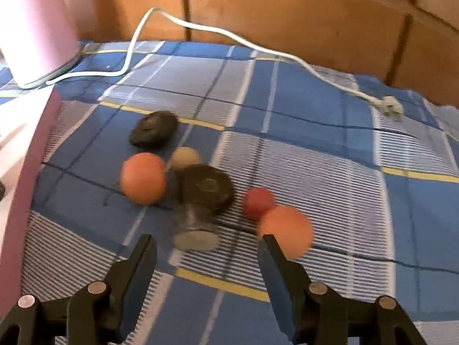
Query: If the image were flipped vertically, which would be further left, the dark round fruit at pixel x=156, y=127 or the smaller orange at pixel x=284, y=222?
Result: the dark round fruit
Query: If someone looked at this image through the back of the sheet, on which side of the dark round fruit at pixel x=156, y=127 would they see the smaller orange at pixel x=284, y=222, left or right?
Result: left
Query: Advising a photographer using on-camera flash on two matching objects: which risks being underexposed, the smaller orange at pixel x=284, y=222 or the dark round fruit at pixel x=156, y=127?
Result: the dark round fruit
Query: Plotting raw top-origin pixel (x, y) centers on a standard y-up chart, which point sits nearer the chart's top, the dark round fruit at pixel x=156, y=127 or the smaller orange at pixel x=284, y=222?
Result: the smaller orange
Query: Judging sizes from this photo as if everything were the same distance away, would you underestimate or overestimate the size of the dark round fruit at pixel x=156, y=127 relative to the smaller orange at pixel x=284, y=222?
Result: underestimate
